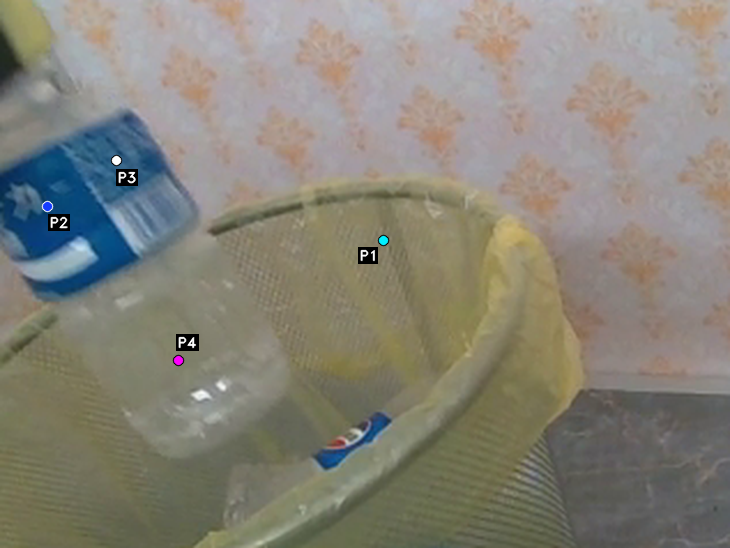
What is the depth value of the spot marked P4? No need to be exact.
34 cm.
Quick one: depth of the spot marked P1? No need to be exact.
47 cm.
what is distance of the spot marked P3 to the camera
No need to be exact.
32 cm.
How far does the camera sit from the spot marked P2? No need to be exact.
32 cm.
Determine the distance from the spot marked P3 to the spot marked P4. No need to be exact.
7 cm.
